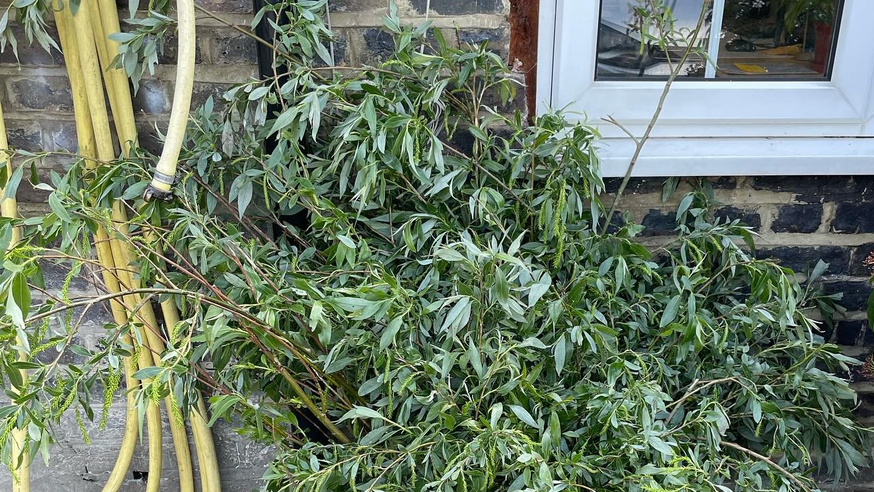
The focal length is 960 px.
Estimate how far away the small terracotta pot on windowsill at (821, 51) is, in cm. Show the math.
Edge pixels: (823, 22), (820, 74)
Actual size: about 14.9 cm
Size in the image = sqrt((823 - 820)^2 + (74 - 22)^2) = 52 px
Distance from the camera = focal length * actual size / size in the image = 960 * 14.9 / 52 = 275.1 cm
